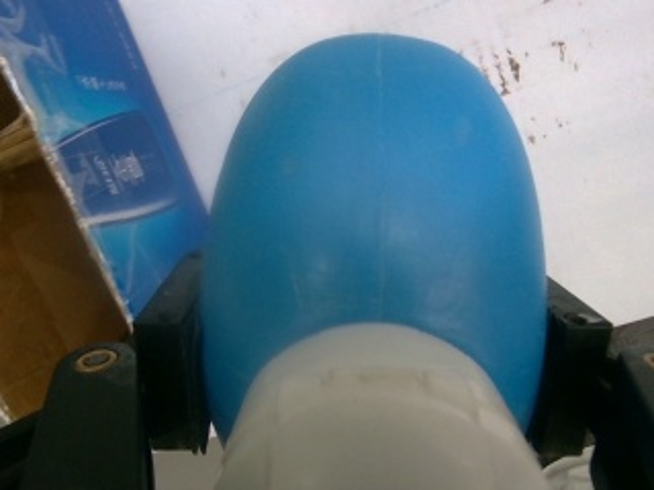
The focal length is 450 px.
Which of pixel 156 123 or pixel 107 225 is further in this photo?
pixel 156 123

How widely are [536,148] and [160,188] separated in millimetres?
283

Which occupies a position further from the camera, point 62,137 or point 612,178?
point 612,178

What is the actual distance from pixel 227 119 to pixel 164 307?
291mm

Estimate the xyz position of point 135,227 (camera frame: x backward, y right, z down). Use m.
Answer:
(-0.239, -0.106, -0.010)

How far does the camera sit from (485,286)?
72mm

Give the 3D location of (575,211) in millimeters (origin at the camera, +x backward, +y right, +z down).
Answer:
(-369, 200, -27)

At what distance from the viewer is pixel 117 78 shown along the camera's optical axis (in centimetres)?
27.3

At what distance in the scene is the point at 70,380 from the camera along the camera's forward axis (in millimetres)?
62

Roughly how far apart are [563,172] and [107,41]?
34.5 centimetres

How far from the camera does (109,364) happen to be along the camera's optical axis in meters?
0.07

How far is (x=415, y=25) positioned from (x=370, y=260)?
1.009ft

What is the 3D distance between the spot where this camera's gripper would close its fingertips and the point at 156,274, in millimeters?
166

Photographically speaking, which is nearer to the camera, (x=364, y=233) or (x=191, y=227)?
(x=364, y=233)

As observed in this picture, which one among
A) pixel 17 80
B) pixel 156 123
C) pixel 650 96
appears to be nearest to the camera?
pixel 17 80

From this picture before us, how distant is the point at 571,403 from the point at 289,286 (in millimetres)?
53

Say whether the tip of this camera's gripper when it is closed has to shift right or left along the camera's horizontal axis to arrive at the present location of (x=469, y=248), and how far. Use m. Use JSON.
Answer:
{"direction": "right", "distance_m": 0.019}

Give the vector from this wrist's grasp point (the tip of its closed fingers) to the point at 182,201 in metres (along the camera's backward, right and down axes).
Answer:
(-0.203, -0.108, -0.039)

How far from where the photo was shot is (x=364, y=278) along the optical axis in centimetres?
6.9

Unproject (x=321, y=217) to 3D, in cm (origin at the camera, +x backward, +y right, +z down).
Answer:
(-7.0, -0.1, -0.4)

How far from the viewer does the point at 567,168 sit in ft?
1.18

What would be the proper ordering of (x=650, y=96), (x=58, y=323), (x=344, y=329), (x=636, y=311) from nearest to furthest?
(x=344, y=329)
(x=58, y=323)
(x=650, y=96)
(x=636, y=311)

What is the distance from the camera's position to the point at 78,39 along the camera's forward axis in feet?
0.78

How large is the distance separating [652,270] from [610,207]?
2.81 inches

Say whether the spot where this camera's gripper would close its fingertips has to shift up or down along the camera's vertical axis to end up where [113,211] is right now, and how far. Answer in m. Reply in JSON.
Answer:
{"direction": "up", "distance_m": 0.025}

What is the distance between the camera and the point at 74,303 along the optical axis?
1.005 ft

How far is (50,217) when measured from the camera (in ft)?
1.01
